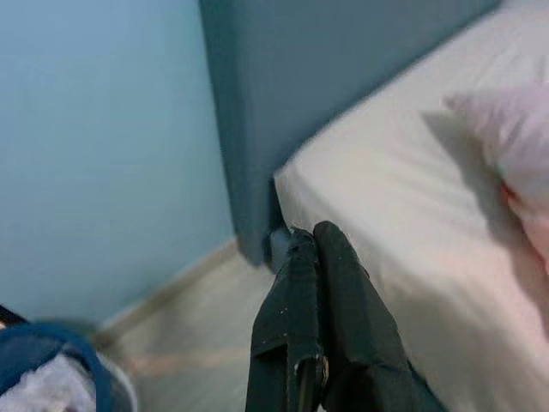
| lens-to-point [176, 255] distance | 78.3 cm |
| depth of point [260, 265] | 89.9 cm |
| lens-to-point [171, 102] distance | 52.5 cm |
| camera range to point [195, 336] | 81.7 cm |
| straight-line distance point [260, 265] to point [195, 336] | 22.8 cm |
